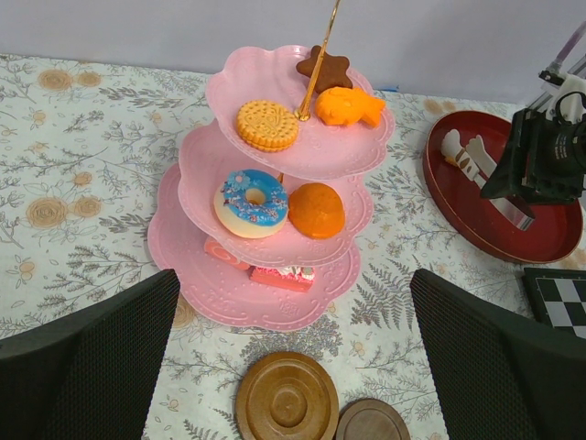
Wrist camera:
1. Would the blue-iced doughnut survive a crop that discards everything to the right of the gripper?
yes
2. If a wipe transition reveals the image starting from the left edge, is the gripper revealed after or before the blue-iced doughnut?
after
